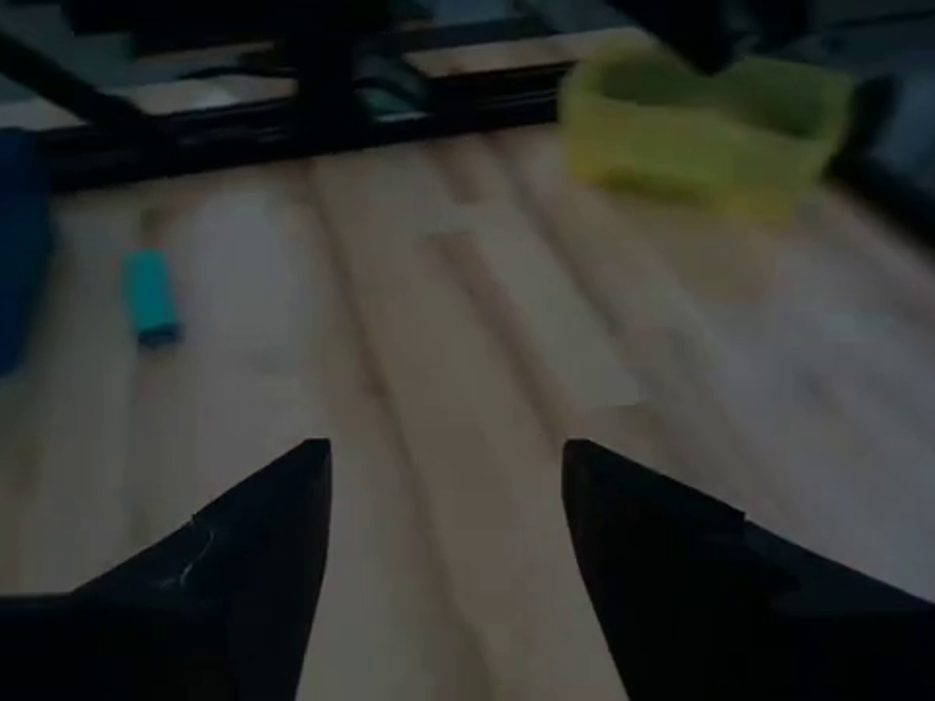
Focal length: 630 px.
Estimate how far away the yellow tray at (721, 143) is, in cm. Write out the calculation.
Physical span ≈ 18.3 cm
Opposite edges: (559, 99), (832, 152)
Apparent span = sqrt((832 - 559)^2 + (152 - 99)^2) = 278 px
Depth = focal length * physical span / apparent span = 630 * 18.3 / 278 = 41.5 cm
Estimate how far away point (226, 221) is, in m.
0.462
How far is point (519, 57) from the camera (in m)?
0.638
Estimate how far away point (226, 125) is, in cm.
52.0
